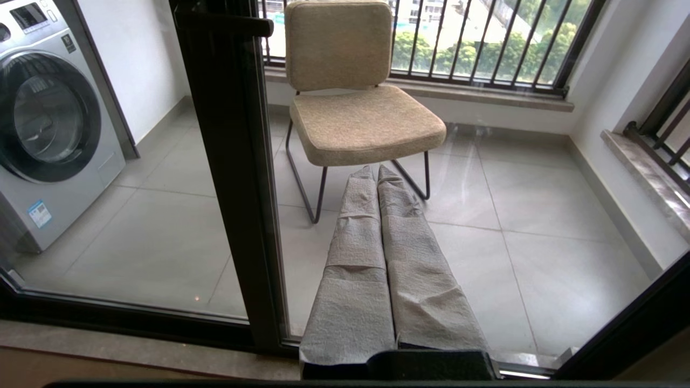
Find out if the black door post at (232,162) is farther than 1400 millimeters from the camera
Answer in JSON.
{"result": false}
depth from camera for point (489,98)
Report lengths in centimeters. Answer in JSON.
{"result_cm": 208.7}
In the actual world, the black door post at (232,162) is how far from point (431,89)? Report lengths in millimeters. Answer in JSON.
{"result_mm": 1758}
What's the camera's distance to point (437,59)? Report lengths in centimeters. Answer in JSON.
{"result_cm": 208.8}
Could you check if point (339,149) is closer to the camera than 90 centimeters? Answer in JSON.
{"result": false}
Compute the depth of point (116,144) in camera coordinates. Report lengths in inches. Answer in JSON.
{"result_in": 67.4}
